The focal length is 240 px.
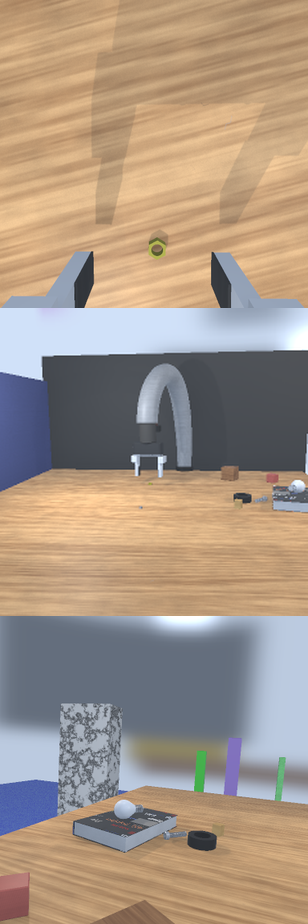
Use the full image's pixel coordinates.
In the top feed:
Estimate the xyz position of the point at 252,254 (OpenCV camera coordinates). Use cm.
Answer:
(7.6, 7.8, 19.1)

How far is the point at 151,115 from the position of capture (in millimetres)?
187

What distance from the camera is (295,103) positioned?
0.19 m

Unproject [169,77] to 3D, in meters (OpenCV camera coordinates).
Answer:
(0.012, -0.058, 0.187)

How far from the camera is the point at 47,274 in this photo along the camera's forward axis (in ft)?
0.62

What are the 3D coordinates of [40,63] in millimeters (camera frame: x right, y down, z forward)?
(-88, -70, 184)

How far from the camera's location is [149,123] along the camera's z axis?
187mm

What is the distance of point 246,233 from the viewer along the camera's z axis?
0.19m

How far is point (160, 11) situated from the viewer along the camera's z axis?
185 millimetres

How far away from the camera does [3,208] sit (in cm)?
18.7

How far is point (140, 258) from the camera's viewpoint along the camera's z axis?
0.622 ft

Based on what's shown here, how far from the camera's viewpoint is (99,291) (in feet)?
0.62
